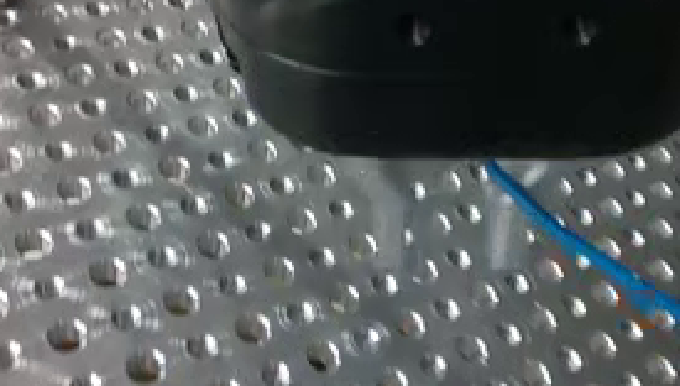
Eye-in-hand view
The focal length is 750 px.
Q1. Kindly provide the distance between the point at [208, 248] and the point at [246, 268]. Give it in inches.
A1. 0.5 in

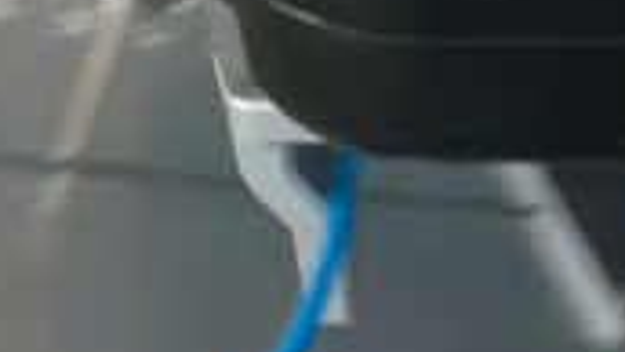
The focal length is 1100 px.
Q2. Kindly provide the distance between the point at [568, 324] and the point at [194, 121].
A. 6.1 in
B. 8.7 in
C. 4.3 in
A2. C

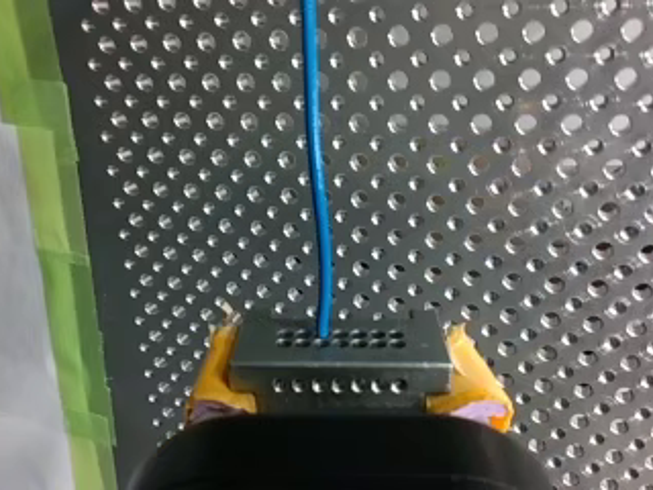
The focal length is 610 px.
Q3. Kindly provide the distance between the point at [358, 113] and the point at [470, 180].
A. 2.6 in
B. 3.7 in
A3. A

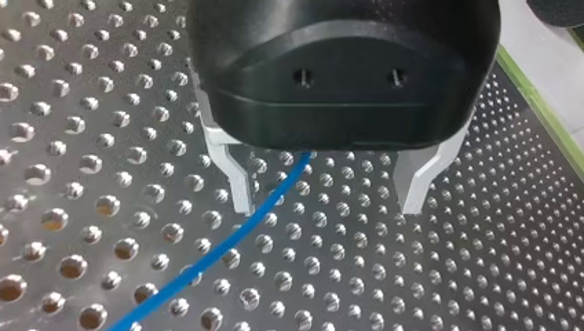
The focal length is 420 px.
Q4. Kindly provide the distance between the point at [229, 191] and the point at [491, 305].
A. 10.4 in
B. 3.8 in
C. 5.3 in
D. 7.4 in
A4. D

